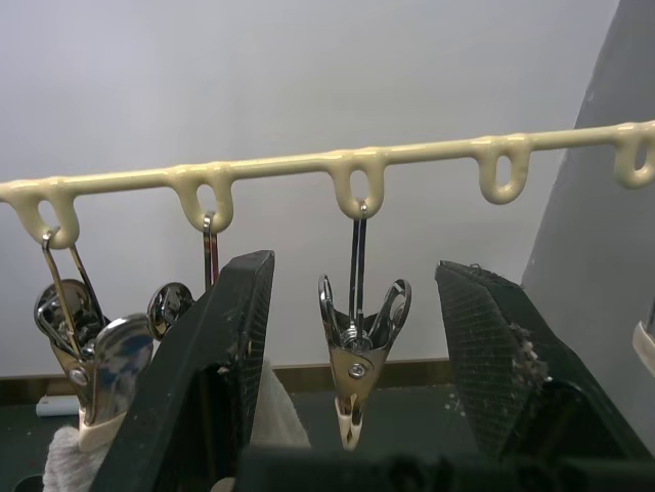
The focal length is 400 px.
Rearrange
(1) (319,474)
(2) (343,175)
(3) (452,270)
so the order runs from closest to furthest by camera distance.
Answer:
(1) (319,474), (3) (452,270), (2) (343,175)

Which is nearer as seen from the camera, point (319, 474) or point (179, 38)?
point (319, 474)

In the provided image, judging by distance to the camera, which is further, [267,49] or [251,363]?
[267,49]

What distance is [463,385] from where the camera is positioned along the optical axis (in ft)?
0.289

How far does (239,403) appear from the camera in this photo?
0.067m

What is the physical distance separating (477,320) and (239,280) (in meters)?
0.049

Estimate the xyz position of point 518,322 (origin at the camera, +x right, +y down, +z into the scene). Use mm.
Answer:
(34, 14, 71)

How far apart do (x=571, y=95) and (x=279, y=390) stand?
776 millimetres

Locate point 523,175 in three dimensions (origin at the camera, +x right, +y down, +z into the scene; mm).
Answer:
(70, -25, 142)

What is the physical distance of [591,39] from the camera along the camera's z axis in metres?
0.651

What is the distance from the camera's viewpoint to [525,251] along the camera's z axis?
83.2cm

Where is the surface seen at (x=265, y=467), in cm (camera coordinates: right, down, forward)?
(-0.8, 2.8, 5.0)

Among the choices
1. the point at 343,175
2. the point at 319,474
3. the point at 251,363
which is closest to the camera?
the point at 319,474

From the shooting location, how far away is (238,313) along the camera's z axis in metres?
0.071

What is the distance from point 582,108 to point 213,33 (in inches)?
24.82

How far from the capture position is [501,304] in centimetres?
7.5

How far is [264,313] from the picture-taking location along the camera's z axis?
8.9 centimetres

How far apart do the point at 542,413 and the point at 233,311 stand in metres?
0.054

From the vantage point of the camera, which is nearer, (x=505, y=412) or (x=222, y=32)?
(x=505, y=412)

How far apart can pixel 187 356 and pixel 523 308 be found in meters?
0.060

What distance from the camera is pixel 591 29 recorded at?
0.643 metres

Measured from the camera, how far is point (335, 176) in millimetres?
142

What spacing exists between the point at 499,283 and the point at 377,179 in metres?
0.069
